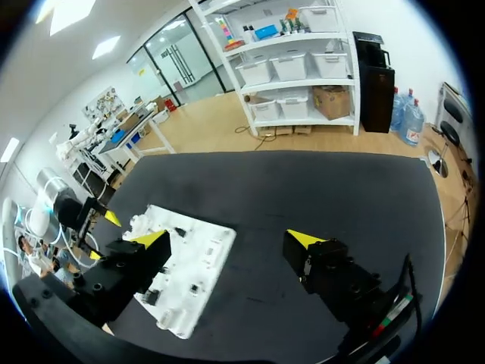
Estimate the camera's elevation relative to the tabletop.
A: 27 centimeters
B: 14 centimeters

A

